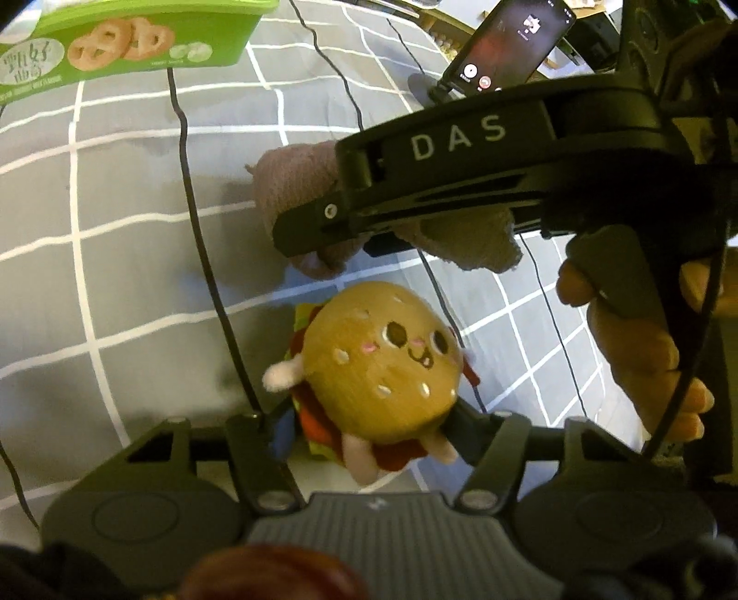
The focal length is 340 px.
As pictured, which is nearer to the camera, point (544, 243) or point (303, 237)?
point (303, 237)

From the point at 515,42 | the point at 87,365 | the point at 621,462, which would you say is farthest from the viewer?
the point at 515,42

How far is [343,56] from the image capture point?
25.8 centimetres

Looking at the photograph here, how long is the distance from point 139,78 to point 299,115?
0.126 metres

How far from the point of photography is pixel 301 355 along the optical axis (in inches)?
4.62

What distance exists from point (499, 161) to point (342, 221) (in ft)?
0.196

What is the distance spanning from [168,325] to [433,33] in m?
1.417

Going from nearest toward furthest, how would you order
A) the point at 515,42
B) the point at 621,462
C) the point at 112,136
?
1. the point at 621,462
2. the point at 112,136
3. the point at 515,42

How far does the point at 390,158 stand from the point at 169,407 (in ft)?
0.445

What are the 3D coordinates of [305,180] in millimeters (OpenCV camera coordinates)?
(-29, -56, 130)

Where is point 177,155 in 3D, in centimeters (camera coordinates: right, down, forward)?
(-11.6, -9.4, 15.8)

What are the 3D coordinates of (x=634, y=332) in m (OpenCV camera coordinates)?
(0.084, 0.005, 0.089)

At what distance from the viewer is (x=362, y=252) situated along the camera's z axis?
0.210m

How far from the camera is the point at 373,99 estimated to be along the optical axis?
259mm

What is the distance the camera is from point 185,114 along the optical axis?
16.4cm

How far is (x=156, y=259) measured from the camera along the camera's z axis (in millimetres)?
142

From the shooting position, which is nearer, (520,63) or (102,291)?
(102,291)

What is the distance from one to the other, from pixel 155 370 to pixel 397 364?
0.109m

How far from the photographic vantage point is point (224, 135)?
177 millimetres

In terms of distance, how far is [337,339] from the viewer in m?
0.109

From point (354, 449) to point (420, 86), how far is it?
14.18 inches

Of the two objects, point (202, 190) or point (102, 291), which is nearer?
point (102, 291)

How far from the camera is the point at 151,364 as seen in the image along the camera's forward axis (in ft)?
0.427
